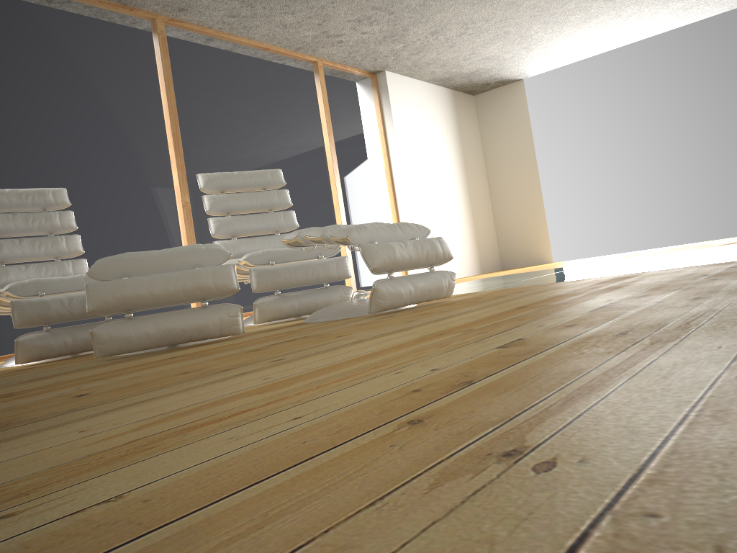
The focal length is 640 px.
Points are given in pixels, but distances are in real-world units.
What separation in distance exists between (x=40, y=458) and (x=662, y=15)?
24.6 feet

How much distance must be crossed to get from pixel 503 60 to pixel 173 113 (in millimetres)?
4154

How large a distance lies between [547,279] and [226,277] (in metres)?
1.97

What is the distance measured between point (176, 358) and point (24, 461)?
4.12 ft

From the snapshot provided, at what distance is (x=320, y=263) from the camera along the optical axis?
3396 mm

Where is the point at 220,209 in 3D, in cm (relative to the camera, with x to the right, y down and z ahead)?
(-91, -29, 392)

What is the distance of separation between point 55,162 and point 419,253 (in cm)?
276

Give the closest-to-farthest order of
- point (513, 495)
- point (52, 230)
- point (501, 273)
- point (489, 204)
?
point (513, 495) < point (52, 230) < point (501, 273) < point (489, 204)

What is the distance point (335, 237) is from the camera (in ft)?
8.89

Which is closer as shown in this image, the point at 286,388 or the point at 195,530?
the point at 195,530

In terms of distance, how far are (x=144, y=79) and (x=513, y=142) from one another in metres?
5.20

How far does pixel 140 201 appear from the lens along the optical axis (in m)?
4.66

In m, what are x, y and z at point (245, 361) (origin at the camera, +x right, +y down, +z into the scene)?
(-0.30, 0.26, 1.57)

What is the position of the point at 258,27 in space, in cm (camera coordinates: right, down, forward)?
(-96, -199, 552)

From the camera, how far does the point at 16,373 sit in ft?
8.11

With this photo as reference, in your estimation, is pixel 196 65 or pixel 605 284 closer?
pixel 605 284

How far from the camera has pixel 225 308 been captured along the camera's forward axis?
2526mm

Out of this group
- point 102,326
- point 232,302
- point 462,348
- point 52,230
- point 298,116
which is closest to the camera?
point 462,348

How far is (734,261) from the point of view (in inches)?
103

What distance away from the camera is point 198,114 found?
519 cm

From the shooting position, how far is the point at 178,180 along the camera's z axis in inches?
194

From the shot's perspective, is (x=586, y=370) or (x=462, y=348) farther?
(x=462, y=348)

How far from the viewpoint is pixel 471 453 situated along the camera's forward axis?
1.73ft
